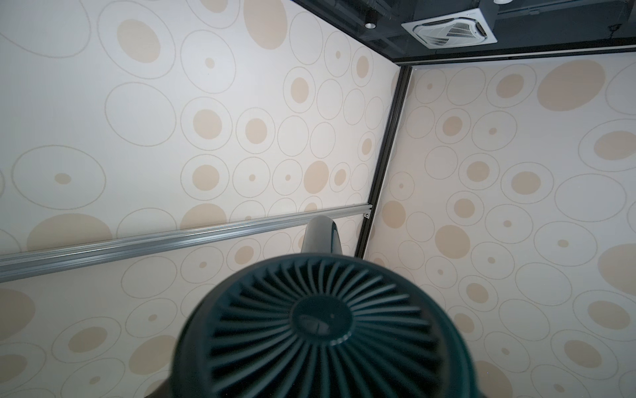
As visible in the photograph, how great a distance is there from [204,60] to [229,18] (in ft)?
0.312

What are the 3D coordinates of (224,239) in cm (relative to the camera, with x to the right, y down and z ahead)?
(-22.9, 9.5, 56.0)

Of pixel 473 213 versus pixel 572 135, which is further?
pixel 473 213

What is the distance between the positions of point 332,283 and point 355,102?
29.38 inches

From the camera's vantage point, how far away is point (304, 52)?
565 millimetres

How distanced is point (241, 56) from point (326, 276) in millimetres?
535

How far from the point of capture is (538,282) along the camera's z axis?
0.589 metres

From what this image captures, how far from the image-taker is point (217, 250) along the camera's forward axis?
0.598 meters

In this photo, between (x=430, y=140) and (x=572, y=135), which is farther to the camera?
(x=430, y=140)

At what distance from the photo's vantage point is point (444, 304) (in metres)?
0.774

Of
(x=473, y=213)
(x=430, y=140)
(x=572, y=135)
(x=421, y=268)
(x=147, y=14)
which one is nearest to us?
(x=147, y=14)

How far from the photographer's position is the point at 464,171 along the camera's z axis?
706mm

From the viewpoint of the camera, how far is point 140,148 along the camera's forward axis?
0.423m

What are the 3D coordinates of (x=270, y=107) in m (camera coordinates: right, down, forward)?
(-0.113, -0.213, 0.557)

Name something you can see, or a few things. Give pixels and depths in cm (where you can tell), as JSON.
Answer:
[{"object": "hair dryer", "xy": [320, 327]}, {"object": "wall rail", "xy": [154, 241], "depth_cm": 46.7}]

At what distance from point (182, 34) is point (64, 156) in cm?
27.6

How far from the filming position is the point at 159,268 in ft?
1.704

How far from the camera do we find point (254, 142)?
560 millimetres
